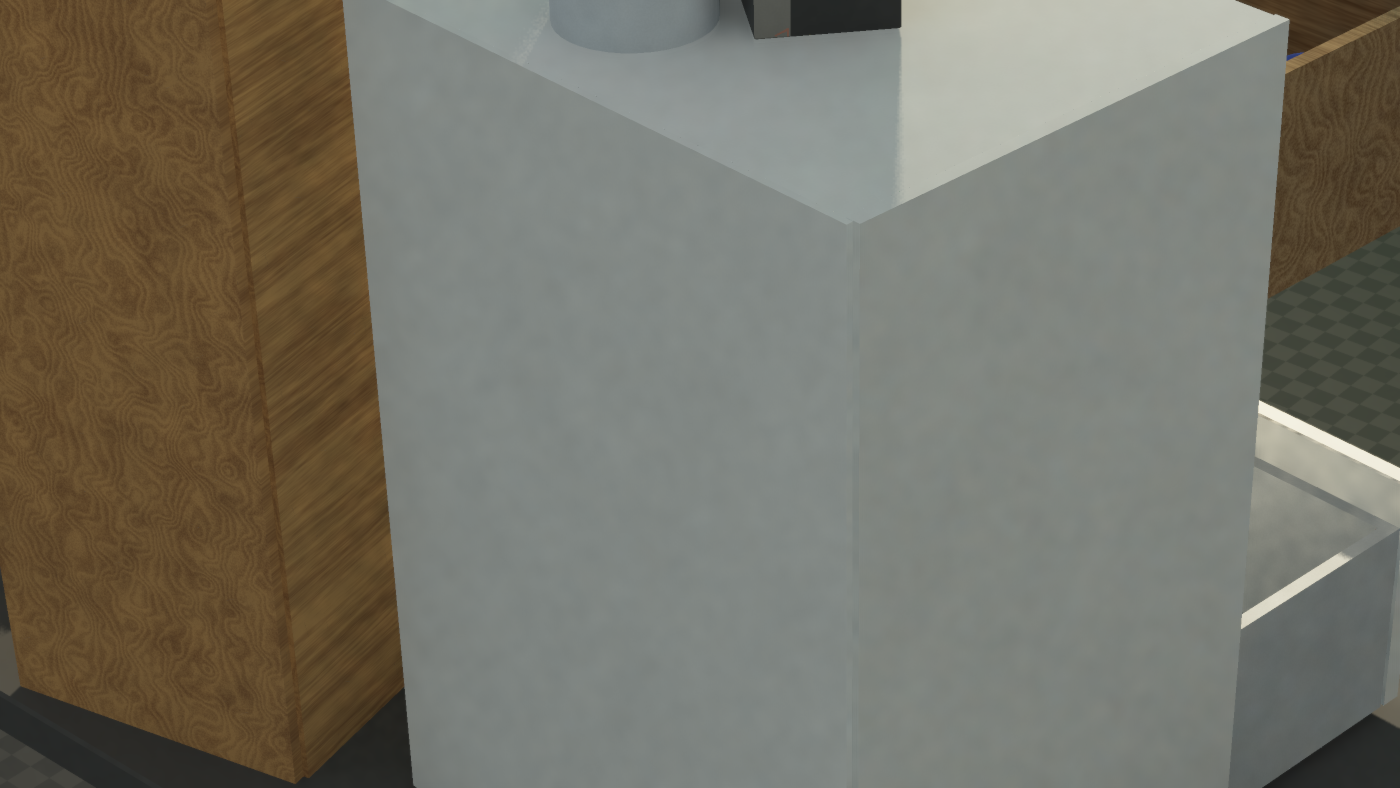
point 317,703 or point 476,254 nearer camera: point 476,254
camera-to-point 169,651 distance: 5.7 feet
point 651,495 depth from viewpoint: 4.7 feet
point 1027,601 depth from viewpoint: 4.7 feet
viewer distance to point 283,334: 5.3 feet
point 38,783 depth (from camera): 9.0 feet
